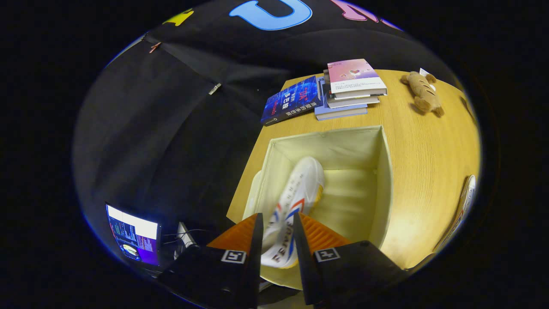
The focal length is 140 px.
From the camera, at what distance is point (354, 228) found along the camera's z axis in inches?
9.44

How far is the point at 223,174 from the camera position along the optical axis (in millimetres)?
913

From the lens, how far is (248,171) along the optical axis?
532 millimetres

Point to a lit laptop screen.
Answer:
(133,234)

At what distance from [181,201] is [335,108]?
0.999 metres

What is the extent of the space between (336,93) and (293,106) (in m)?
0.166

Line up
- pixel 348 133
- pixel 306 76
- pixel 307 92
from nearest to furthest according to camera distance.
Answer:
pixel 348 133
pixel 307 92
pixel 306 76

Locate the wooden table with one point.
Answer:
[429, 142]

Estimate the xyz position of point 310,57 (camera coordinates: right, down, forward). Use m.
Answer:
(0.158, -0.574, 0.498)

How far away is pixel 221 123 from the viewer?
2.821 ft

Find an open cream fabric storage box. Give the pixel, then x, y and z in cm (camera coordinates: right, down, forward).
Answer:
[388, 171], at (13.9, 1.7, 13.7)

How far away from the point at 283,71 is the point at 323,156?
69.2cm

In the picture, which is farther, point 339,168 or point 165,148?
point 165,148

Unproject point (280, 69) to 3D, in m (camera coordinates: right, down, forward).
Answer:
(0.011, -0.594, 0.647)

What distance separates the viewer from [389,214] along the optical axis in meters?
0.111

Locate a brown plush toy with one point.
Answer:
[422,92]

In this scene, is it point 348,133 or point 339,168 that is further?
point 339,168

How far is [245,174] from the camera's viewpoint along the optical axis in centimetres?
53.1

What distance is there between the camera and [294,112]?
46.7 centimetres

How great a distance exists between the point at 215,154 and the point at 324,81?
0.786 metres

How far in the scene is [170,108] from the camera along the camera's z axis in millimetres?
610

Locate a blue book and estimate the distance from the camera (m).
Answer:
[293, 99], 0.471 m

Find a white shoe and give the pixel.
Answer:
(300, 188)
